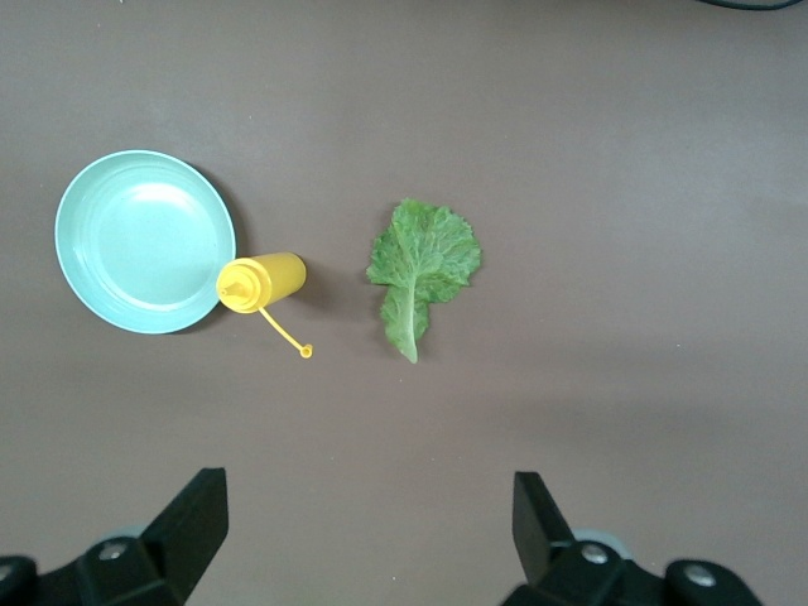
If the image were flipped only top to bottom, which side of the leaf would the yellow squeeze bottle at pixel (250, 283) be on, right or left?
Left
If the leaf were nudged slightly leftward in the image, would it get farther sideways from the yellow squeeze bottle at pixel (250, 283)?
No
